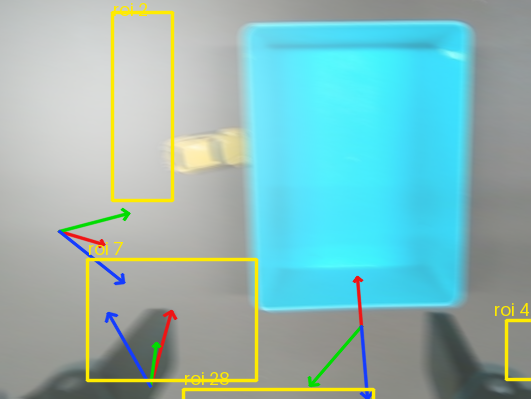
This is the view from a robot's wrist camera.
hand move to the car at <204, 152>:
Left: 143 mm / up: 30 mm / forward: 378 mm
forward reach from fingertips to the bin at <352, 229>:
409 mm
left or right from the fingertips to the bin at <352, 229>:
Right
